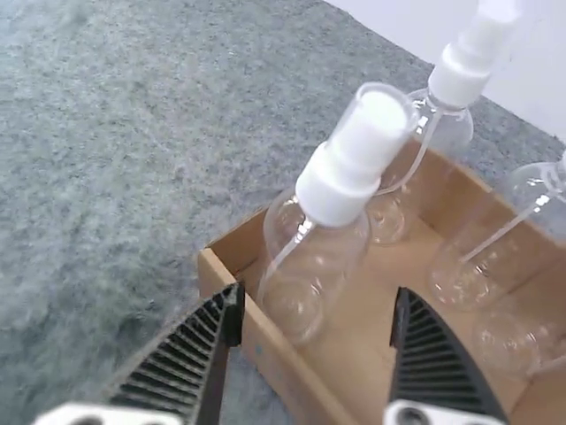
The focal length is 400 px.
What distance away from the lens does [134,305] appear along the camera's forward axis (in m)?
0.215

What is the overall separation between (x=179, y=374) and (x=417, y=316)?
0.211ft

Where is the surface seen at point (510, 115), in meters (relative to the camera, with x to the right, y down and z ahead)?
(0.204, -0.091, 0.373)

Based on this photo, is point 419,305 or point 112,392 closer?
point 112,392

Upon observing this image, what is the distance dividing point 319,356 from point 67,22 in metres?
0.341

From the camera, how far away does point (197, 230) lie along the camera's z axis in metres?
0.246

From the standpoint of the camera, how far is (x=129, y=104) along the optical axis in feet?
0.977

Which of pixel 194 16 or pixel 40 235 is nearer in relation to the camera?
pixel 40 235

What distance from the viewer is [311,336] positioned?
0.714 feet

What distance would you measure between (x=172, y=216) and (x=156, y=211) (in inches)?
0.41

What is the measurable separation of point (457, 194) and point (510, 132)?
0.159m

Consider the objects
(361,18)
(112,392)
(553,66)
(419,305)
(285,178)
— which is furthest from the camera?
(361,18)

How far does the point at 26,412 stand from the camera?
180 millimetres

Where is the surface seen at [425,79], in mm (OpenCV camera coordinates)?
(127, -127, 381)

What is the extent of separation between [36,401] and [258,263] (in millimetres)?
126

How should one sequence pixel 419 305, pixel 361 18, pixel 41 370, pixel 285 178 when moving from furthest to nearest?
pixel 361 18, pixel 285 178, pixel 41 370, pixel 419 305

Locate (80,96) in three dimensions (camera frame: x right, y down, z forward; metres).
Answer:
(-0.156, -0.086, 0.294)

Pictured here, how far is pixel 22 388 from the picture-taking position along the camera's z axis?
0.608 feet

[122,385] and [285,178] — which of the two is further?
[285,178]

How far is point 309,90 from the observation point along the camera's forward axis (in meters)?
0.342

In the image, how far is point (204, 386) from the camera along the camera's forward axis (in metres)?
0.083

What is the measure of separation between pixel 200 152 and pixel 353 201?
0.186 metres

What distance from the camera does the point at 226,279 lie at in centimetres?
17.0
